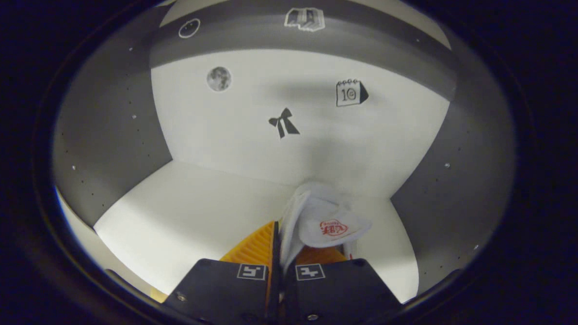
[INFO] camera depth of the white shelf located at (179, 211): 18cm
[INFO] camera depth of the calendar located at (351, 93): 16cm
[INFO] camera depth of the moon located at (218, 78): 16cm
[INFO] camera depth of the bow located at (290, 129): 21cm
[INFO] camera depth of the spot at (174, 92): 18cm
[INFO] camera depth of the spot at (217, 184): 26cm
